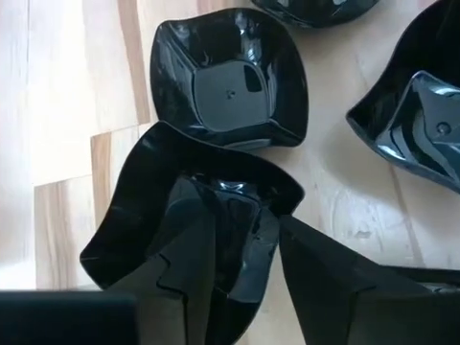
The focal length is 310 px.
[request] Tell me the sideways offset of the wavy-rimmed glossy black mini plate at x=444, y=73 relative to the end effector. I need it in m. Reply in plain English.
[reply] Just about 0.107 m right.
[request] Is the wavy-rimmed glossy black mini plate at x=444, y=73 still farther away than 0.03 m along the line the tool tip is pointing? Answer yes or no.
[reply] Yes.
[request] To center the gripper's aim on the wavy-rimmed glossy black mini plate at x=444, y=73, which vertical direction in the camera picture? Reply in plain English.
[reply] Go up to aim at the wavy-rimmed glossy black mini plate at x=444, y=73.
